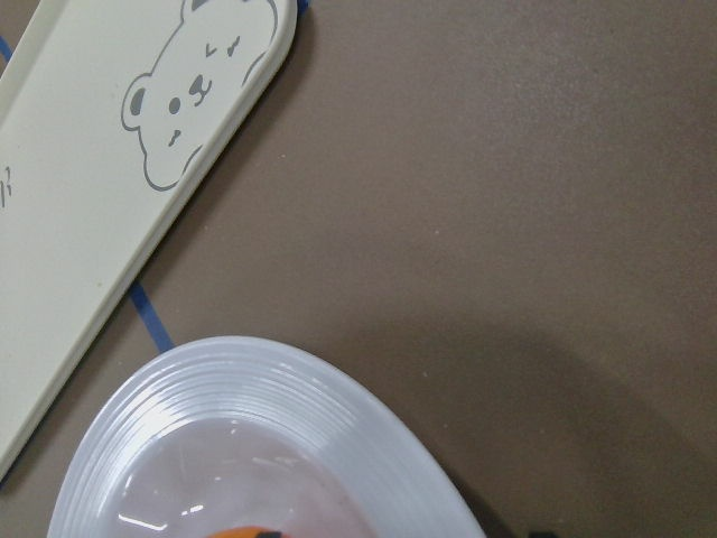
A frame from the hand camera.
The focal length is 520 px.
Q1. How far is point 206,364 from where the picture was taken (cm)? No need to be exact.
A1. 19

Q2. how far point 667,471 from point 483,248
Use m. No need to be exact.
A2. 0.08

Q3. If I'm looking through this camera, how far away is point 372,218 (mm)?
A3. 197

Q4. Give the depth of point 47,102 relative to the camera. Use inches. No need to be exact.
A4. 15

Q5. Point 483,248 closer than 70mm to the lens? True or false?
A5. False

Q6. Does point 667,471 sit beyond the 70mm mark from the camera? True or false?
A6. True

